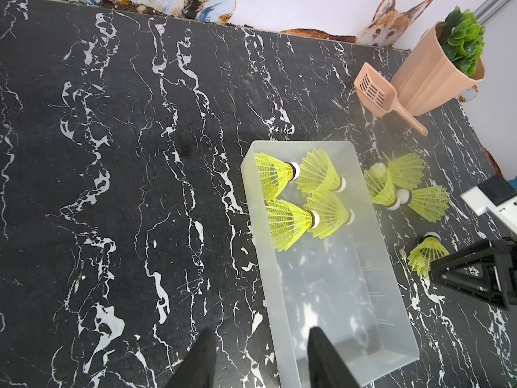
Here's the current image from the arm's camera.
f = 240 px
Question: Where does the pinched shuttlecock at [279, 172] sit laterally compared with the fingertips?
Answer: right by 20 mm

Question: How far forward must the end effector still travel before its fingertips draw level with the pinched shuttlecock at [279, 172]?
A) 224 mm
B) 62 mm
C) 33 mm
D) 118 mm
Answer: A) 224 mm

Question: what's the forward distance to the frosted translucent storage box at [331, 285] from the fingertips along the tool axis
A) 343 mm
B) 195 mm
Answer: B) 195 mm

Question: Need the left-right offset of the frosted translucent storage box wrt the fingertips.
A) left by 98 mm
B) right by 98 mm
Answer: B) right by 98 mm

